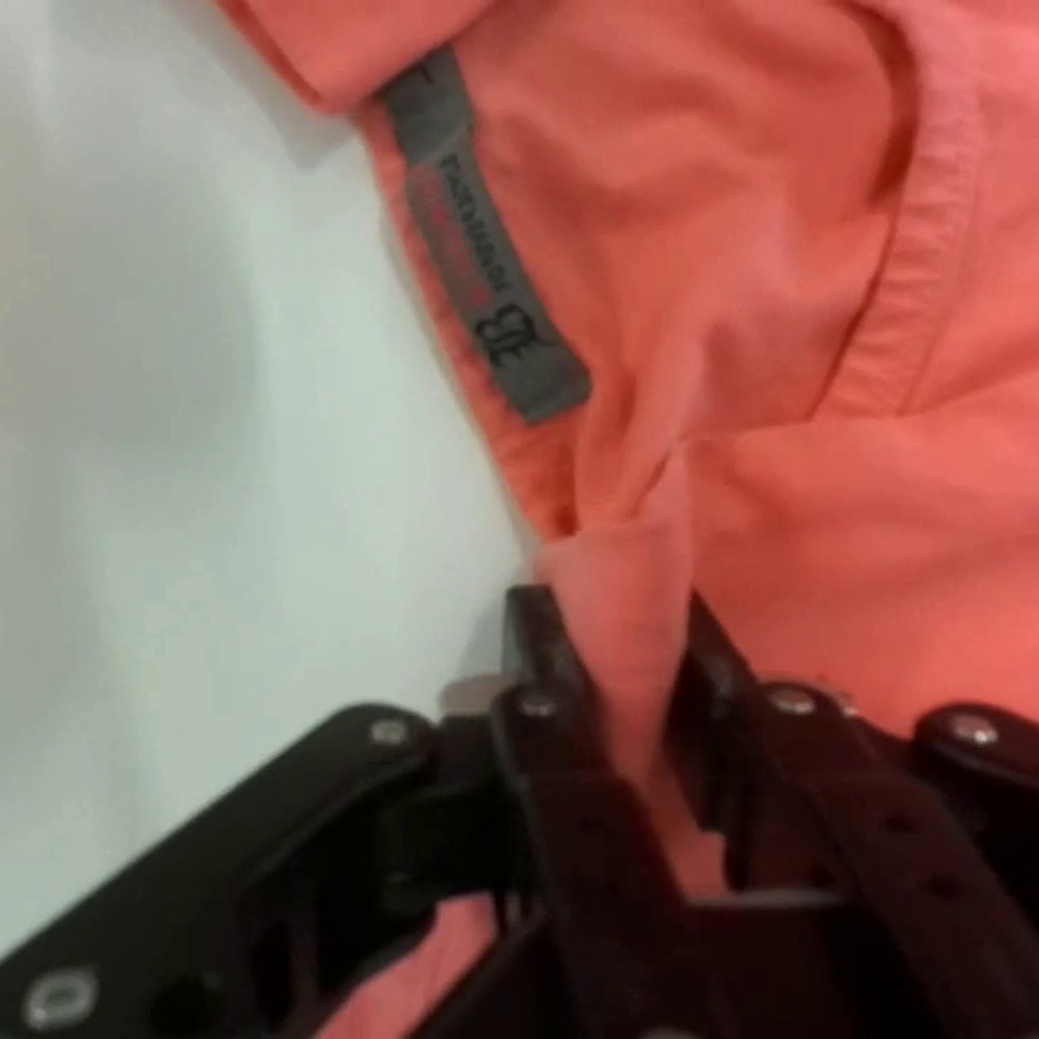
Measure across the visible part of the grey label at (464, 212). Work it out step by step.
Physical size ≈ 6.3 cm
Edges: (406, 72), (551, 417)
Apparent size = √((551 - 406)² + (417 - 72)²) = 374 px
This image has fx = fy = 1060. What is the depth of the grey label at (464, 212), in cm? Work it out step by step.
Depth = focal length × physical size / apparent size = 1060 × 6.3 / 374 = 17.9 cm
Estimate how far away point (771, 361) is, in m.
0.172
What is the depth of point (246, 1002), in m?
0.088
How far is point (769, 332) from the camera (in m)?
0.170
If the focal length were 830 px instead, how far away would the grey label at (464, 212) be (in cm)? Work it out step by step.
Depth = focal length × physical size / apparent size = 830 × 6.3 / 374 = 14.0 cm
